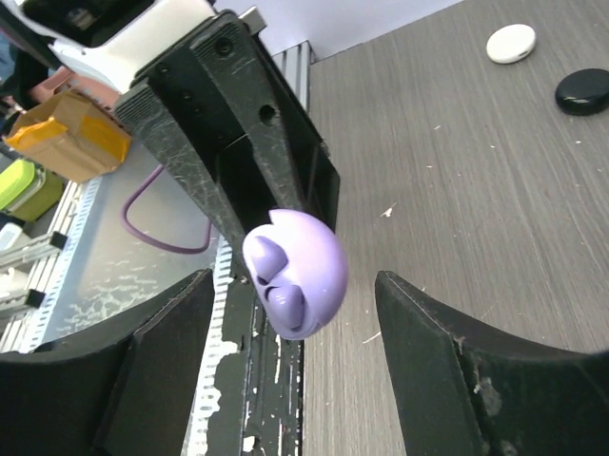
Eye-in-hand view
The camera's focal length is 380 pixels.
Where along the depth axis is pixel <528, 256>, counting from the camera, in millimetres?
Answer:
Close to 322 mm.
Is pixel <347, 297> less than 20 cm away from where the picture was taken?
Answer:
No.
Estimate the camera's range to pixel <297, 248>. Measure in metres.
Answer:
Roughly 0.130 m.
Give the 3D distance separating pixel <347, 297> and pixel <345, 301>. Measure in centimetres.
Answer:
I get 0.4 cm.
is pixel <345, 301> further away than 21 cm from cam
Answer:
Yes.
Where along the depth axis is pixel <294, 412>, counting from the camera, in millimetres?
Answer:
Looks like 352 mm.
